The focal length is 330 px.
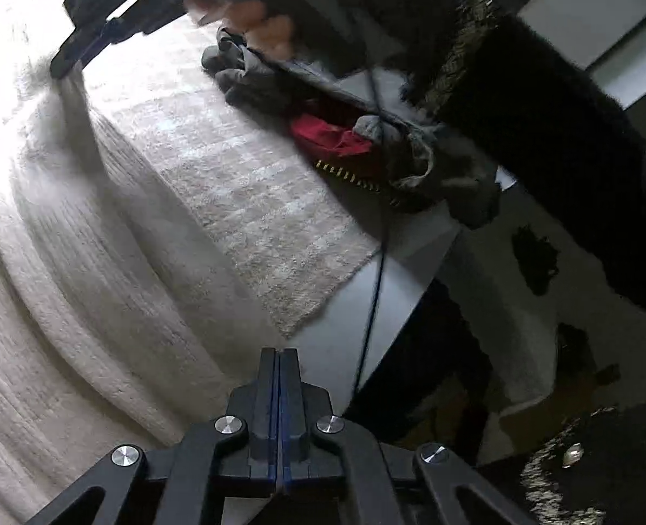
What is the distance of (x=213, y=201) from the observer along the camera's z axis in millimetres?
226

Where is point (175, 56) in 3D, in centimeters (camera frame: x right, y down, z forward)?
(-14.7, -21.9, 27.5)

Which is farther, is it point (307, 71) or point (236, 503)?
point (307, 71)

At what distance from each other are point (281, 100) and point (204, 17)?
14.4 cm

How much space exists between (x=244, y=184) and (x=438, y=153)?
17.3 cm

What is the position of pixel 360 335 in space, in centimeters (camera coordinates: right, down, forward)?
(3.0, 5.6, 25.2)

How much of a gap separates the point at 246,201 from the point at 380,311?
0.140m

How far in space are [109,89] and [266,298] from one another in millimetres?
225

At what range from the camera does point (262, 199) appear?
0.253 metres

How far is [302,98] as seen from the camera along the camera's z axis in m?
0.285

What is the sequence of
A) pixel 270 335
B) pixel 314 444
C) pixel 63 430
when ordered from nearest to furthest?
1. pixel 314 444
2. pixel 63 430
3. pixel 270 335

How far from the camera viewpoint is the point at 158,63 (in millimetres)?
258

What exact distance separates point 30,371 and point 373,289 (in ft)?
0.835

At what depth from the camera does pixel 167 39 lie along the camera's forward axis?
0.927ft

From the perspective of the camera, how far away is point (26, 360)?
112 millimetres

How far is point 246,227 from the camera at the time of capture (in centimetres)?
23.4

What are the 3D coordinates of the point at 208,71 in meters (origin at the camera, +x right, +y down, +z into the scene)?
(-0.112, -0.198, 0.287)

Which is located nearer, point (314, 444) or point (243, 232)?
point (314, 444)

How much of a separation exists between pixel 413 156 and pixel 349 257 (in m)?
0.106

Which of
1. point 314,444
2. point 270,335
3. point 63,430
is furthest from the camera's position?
point 270,335

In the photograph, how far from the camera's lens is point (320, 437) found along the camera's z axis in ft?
0.217

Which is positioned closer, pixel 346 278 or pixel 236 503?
pixel 236 503

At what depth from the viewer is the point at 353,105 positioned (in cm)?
26.8
